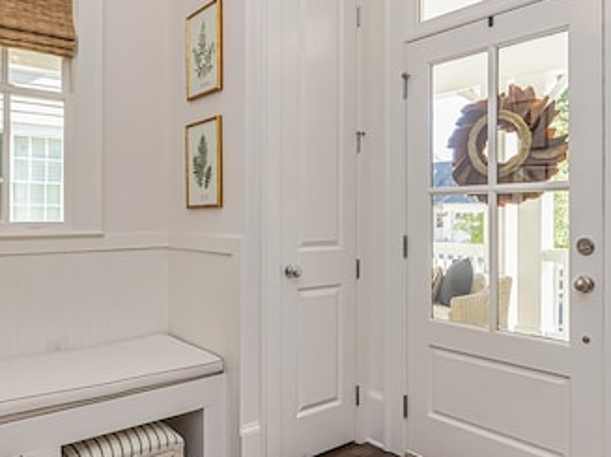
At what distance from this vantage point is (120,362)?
8.28 ft

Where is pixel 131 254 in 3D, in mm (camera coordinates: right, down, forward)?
(-929, 134, 2954)

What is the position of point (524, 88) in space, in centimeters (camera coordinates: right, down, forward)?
(90, -58, 224)

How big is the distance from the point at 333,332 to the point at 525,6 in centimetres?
173

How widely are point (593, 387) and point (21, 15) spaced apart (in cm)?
290

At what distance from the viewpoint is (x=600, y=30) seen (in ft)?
6.52

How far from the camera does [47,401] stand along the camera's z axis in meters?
2.11

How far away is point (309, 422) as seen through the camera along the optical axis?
2750 millimetres

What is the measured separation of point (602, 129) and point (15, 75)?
2562 mm

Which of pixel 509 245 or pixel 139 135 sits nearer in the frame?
pixel 509 245

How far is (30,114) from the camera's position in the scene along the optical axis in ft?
8.63

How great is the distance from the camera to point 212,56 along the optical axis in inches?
104

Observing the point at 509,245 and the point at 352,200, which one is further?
the point at 352,200

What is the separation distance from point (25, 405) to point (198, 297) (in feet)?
3.09

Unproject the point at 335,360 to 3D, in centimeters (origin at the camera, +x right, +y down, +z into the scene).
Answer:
(15, 67, 284)

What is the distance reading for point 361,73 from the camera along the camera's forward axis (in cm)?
286

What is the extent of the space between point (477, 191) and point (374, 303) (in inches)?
33.0

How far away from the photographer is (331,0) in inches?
108

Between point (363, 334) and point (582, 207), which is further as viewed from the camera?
point (363, 334)

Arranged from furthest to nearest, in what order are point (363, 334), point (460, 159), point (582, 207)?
point (363, 334), point (460, 159), point (582, 207)

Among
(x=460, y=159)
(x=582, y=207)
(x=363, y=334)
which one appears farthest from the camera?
(x=363, y=334)

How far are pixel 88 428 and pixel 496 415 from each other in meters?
1.67

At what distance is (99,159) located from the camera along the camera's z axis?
2803mm
